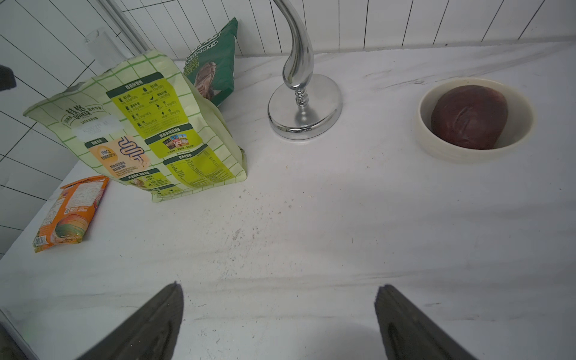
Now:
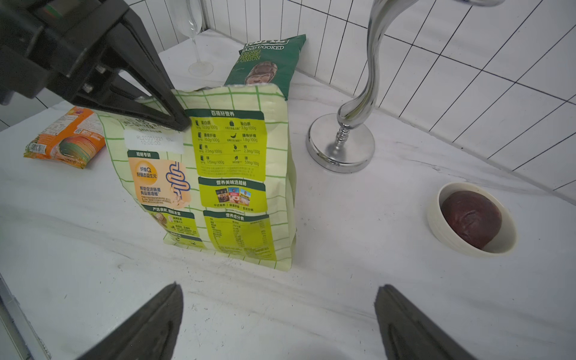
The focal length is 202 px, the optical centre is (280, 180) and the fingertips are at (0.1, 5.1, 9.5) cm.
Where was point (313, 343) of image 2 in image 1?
[329, 327]
